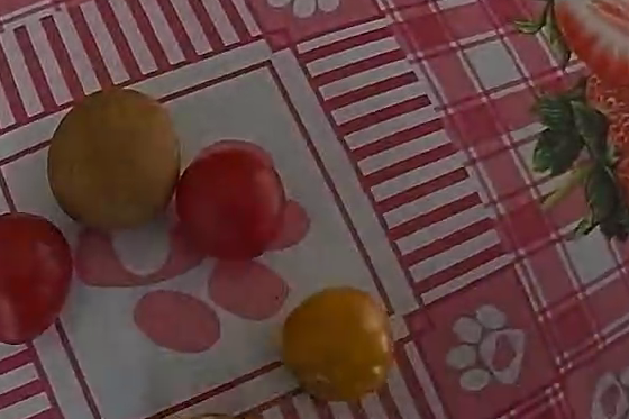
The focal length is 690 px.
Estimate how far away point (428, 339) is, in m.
0.139
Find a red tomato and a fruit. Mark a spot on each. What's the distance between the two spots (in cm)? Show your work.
Red tomato: at (18, 257), depth ≈ 11.8 cm
Fruit: at (336, 338), depth ≈ 12.1 cm
Difference in the image plane ≈ 5.8 cm
Depth difference = 12.1 - 11.8 = 0.3 cm
Straight-line distance = √(difference in the image plane² + depth difference²) = √(5.8² + 0.3²) = 5.8 cm
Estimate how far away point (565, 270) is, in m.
0.145
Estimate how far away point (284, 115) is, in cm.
14.5
